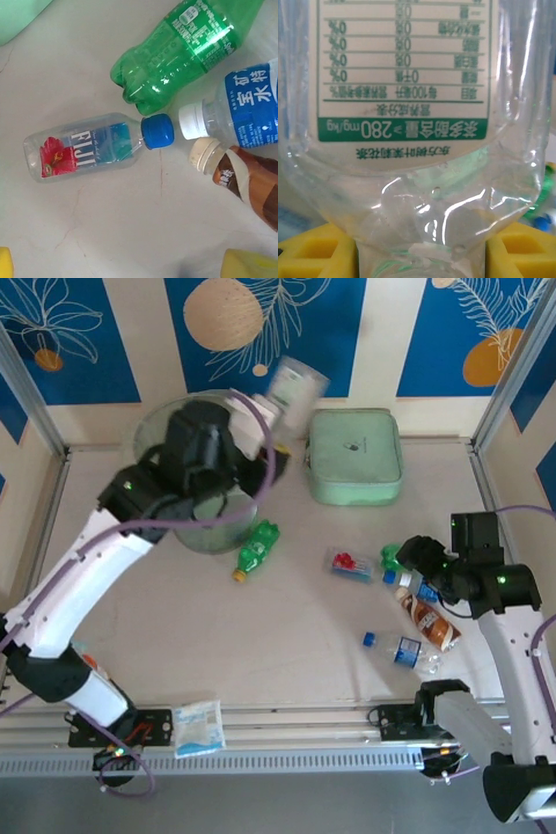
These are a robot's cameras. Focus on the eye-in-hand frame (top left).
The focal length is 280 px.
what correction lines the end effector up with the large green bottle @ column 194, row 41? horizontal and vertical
0.060 m to the right and 0.056 m up, roughly.

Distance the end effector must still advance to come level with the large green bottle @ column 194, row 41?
0.171 m more.

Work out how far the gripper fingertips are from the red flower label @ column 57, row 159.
It's 0.208 m.

